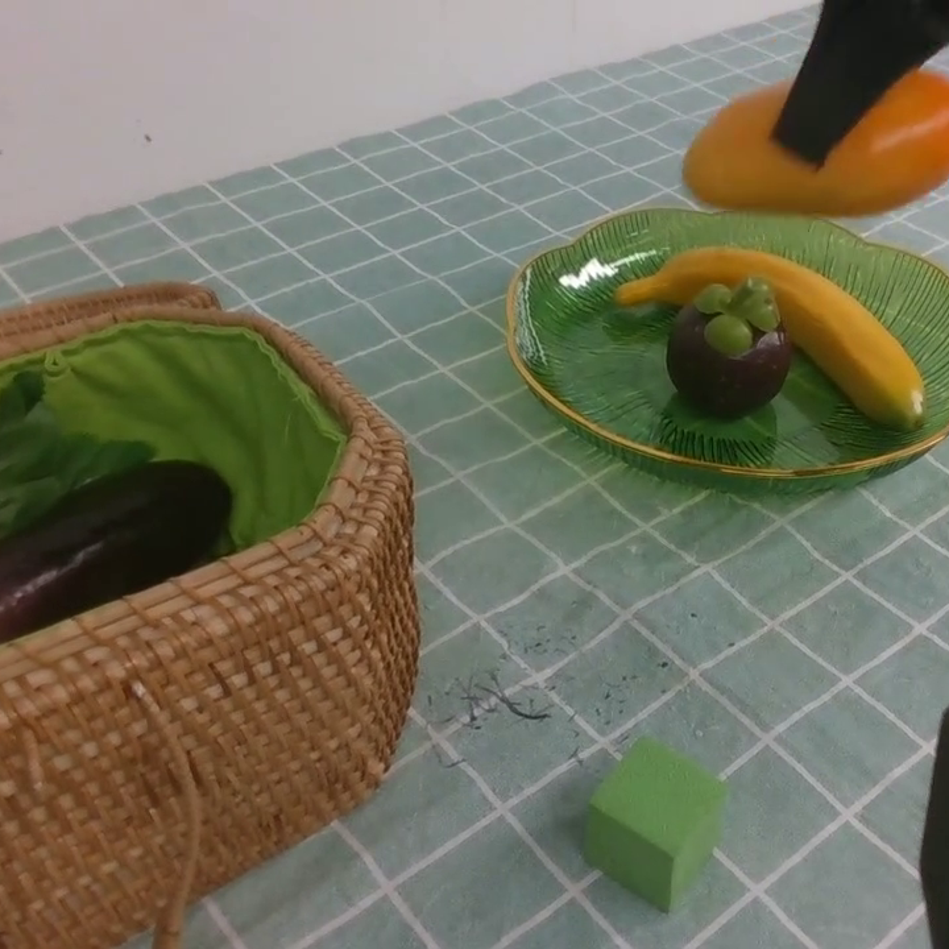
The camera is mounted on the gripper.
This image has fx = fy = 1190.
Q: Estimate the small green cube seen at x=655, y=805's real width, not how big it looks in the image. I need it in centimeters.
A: 4.4
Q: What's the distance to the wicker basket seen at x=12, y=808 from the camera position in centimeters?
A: 32.5
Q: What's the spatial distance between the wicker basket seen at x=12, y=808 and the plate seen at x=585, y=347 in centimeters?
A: 39.8
